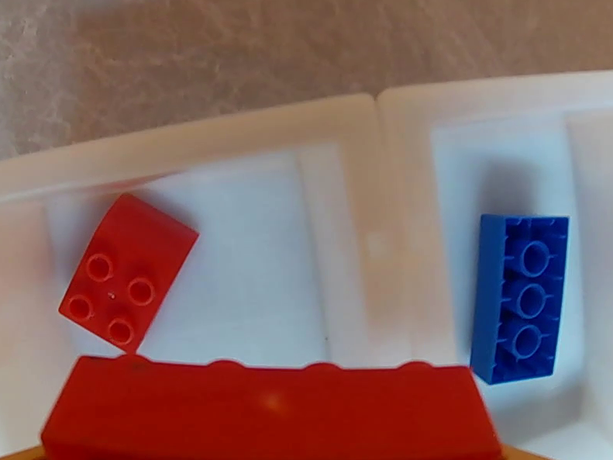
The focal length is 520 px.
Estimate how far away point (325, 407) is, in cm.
6.7
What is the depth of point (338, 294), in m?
0.192
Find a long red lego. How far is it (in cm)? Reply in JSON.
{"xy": [270, 428], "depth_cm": 6.4}
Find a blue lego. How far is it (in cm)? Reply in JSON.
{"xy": [518, 301], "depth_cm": 17.3}
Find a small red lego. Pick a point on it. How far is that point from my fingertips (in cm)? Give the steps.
Where the fingertips would meet: at (227, 440), depth ≈ 9.2 cm
Small red lego: at (124, 269), depth ≈ 17.4 cm
Forward = object depth - fingertip depth = 17.4 - 9.2 = 8.2 cm
Right of the fingertips ≈ -3.9 cm
Down from the fingertips ≈ -2.2 cm
Total distance = √(forward² + right² + down²) = √(8.2² + (-3.9)² + (-2.2)²) = 9.3 cm
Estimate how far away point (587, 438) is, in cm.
18.4
